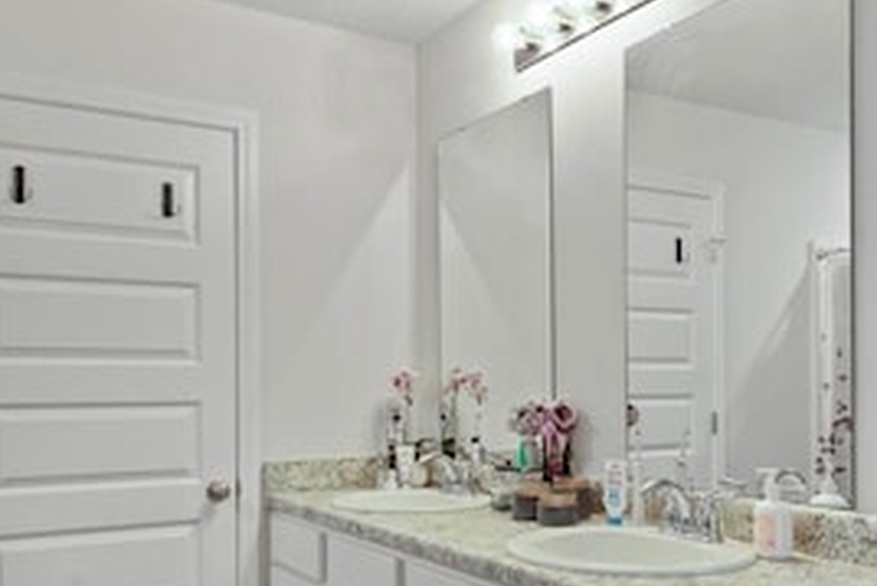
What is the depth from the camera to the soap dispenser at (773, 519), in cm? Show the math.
Edge pixels: (774, 468), (774, 559)
True size parallel to the image plane ~ 18.1 cm
Apparent size = 559 - 468 = 91 px
Focal length ~ 880 px
Distance = focal length * true size / apparent size = 880 * 18.1 / 91 = 175.0 cm
